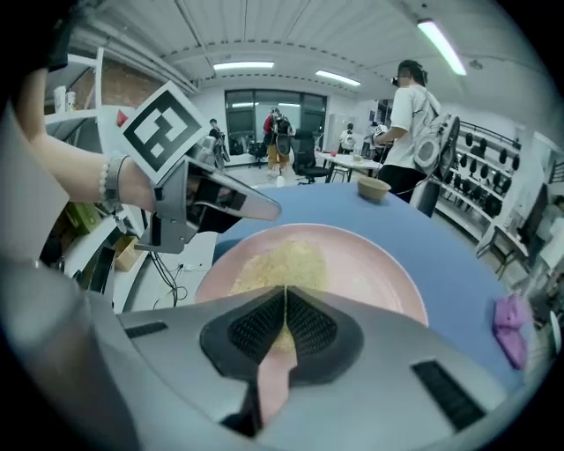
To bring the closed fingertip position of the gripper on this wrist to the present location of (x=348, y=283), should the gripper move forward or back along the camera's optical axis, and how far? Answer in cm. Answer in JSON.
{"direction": "forward", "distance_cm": 5.3}

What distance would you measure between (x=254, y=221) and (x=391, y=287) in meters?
0.264

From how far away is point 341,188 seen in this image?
44.6 centimetres

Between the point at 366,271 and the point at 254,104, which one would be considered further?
the point at 254,104

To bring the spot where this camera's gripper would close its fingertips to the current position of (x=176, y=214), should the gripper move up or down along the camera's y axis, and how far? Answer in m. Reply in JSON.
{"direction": "up", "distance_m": 0.059}

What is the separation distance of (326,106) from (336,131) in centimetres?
97.5

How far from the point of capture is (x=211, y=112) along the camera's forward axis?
2870 mm

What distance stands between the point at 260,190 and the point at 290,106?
15.091 feet

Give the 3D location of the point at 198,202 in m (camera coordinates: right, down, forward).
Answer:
(-0.090, -0.019, 0.120)

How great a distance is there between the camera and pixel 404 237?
23.7cm

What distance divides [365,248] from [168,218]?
0.814 feet

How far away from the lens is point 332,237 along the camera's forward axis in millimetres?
204

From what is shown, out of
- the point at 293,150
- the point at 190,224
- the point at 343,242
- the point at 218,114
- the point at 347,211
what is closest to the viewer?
the point at 190,224

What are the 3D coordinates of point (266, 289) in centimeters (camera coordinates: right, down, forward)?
(-1.7, 5.7, 10.2)

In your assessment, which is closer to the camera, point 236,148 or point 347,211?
point 347,211

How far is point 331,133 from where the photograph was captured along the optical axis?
376.6 cm

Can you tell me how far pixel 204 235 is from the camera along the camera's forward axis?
54.28 inches

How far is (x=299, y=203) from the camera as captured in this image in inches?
13.74

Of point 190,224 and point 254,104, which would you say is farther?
point 254,104

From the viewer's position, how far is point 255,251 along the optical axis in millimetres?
183

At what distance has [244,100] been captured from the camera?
3042mm

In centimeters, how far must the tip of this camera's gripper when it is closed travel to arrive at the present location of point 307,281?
2.7

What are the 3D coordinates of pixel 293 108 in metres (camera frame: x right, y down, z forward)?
(0.191, -3.543, 3.429)

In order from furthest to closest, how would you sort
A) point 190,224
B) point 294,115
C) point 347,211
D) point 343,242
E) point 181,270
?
point 294,115 → point 181,270 → point 347,211 → point 343,242 → point 190,224

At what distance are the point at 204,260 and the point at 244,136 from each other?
13.056ft

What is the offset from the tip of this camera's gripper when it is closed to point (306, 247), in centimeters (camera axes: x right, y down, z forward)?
(2.6, -2.7, 1.9)

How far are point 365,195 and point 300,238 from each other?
0.305 meters
